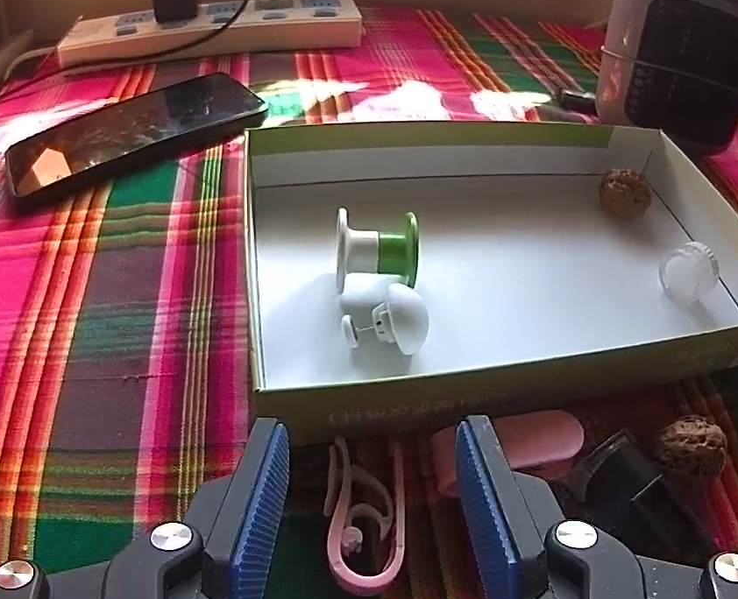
Tell me the distance between the camera and the surface at (334, 473). (in centimeters) A rough figure will do.
Answer:
16
Can you tell if the surface at (466, 377) is more than 7 centimetres away from the camera? True or false?
Answer:
True
how far is the surface at (145, 551) from the surface at (27, 398) in real life
(in centimeters) A rough figure will do.
Answer:
14
I'm trying to figure out how much farther back the surface at (616, 11) is than the surface at (613, 365). Any idea (centimeters)? A rough figure will do.
Answer:
11
Tell me: the surface at (27, 398) or the surface at (145, 551), which is nearer the camera?
Answer:
surface at (145, 551)
Tell me the distance from the viewpoint to the surface at (318, 362). (in centimeters) A rough figure will do.
Answer:
20
Using depth, how far is the surface at (613, 365) from the surface at (334, 473) (centimeters)? A rough figure will do.
Answer:
10
Using depth, how far is the surface at (616, 11) from the surface at (466, 377) (centimeters)? A rough figure will do.
Answer:
28
